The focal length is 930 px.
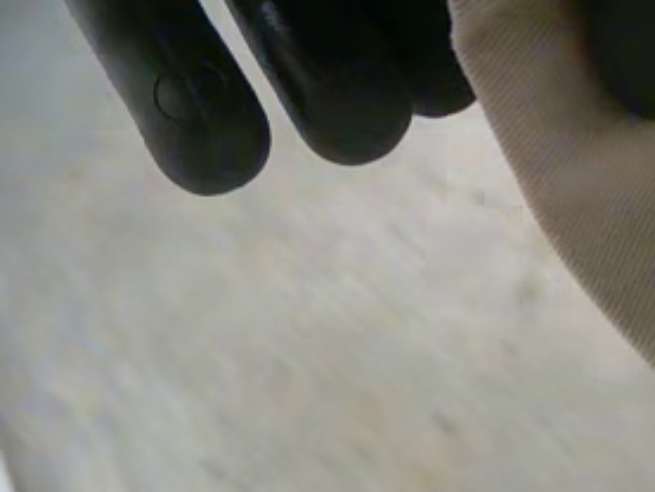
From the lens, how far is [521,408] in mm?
594

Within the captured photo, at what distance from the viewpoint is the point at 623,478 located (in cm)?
54.1

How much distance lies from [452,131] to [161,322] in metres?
0.286

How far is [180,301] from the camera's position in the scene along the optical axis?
2.596 feet

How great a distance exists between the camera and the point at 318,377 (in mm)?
688

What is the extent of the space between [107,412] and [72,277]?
0.152m

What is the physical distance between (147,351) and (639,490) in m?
0.415

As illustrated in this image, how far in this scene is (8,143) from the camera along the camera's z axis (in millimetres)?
1026

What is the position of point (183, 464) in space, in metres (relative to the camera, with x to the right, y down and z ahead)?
(-0.103, 0.159, 0.714)

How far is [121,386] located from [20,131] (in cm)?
37.3

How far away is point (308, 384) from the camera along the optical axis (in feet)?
2.260

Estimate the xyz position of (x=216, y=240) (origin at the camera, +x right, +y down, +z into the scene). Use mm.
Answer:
(-91, -6, 804)

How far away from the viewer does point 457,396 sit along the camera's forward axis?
622 millimetres

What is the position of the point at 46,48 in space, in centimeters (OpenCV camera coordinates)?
(-31.4, -22.4, 107.9)

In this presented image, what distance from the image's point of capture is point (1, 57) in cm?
111.4

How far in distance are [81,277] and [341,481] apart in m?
0.346

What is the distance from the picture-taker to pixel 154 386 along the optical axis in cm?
76.3
